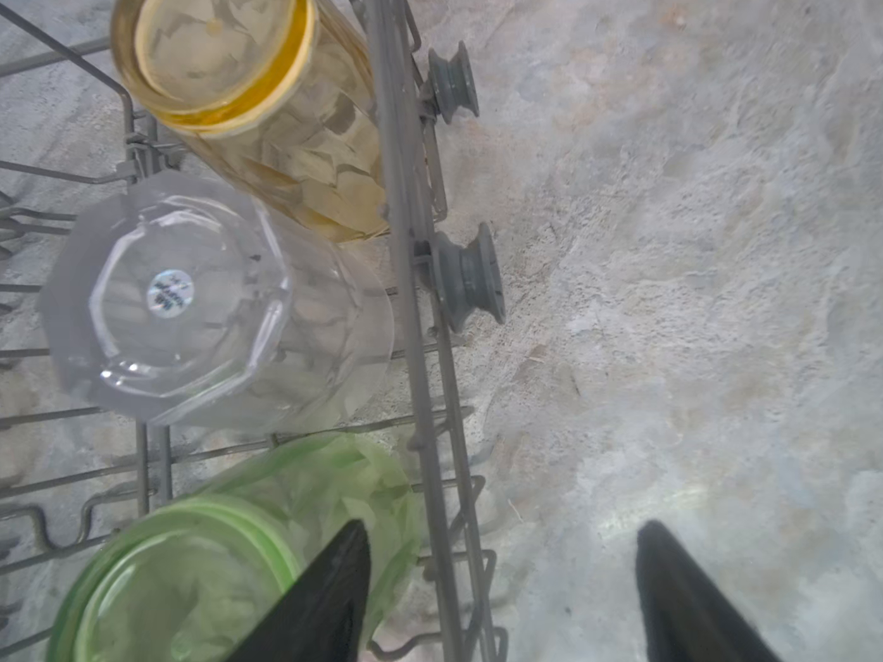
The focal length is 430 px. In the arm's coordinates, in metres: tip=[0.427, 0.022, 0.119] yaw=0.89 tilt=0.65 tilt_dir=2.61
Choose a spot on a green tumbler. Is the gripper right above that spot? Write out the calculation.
Green tumbler: pixel (191, 566)
Going straight down, the gripper lands at: (524, 460)
Offset right in the picture ≈ -0.079 m
Offset up in the picture ≈ -0.009 m
Picture right, in the arm's axes = (cos(yaw), sin(yaw)) = (cos(0.89), sin(0.89)) = (0.629, 0.777)
Picture up, in the arm's axes = (-sin(yaw), cos(yaw)) = (-0.777, 0.629)
Move = offset right * picture right + offset up * picture up = -0.079 * (0.629, 0.777) + (-0.009) * (-0.777, 0.629) = (-0.043, -0.067) m
Target = tip + move = (0.427, 0.022) + (-0.043, -0.067) = (0.384, -0.045) m
Length of the move = sqrt((-0.043)^2 + (-0.067)^2) = 0.080 m
Lined up (within 0.02 m)? 0.080 >= 0.02, so no
